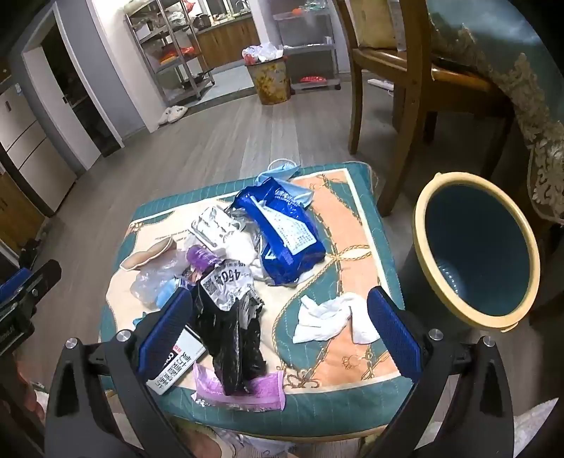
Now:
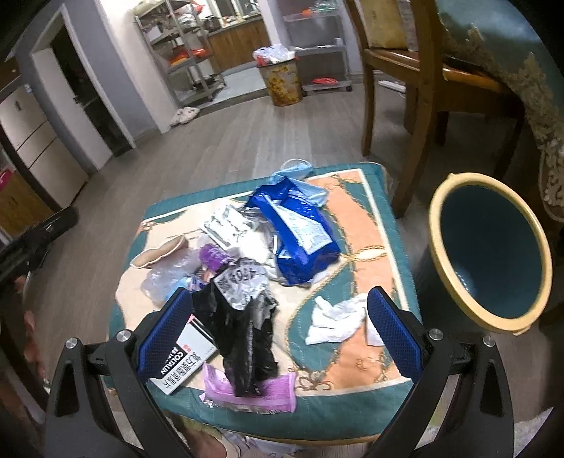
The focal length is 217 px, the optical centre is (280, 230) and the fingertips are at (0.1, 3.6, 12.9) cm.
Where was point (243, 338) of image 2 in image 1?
[230, 338]
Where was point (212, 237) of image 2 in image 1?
[199, 238]
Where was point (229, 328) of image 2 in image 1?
[216, 329]
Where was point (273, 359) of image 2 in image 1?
[261, 358]
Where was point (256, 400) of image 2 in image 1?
[246, 398]
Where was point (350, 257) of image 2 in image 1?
[335, 256]
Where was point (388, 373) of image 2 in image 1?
[375, 371]
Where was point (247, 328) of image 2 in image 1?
[234, 328]
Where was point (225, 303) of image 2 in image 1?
[211, 305]
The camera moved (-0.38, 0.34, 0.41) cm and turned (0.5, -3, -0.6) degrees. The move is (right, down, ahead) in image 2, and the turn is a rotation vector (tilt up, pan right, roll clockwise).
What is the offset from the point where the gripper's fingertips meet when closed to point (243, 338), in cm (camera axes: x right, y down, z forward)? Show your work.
Match in image 1: (230, 338)
Lens distortion: too large to triangulate
Depth by eye ≈ 17.0 cm
Right of the camera ≈ -3.2 cm
Down from the camera ≈ 9.4 cm
From the fingertips = (right, down, depth) - fingertips = (-3.2, 9.4, 17.0) - (0.1, 3.6, 12.9) = (-3.3, 5.8, 4.1) cm
Is that point where the fingertips would close? no
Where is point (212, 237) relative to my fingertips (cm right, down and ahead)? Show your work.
Match in image 1: (199, 238)
Lens distortion: small
Corrected for the turn = (199, 238) rotated by (-0.5, 3, 0.6) degrees = (212, 239)
Disparity in y = 239 - 237 = 2 px, too small to triangulate
Depth by eye ≈ 35.0 cm
Right of the camera ≈ -11.3 cm
Down from the camera ≈ 1.1 cm
From the fingertips = (right, down, depth) - fingertips = (-11.3, 1.1, 35.0) - (0.1, 3.6, 12.9) = (-11.4, -2.5, 22.1) cm
Is that point where the fingertips would close? no
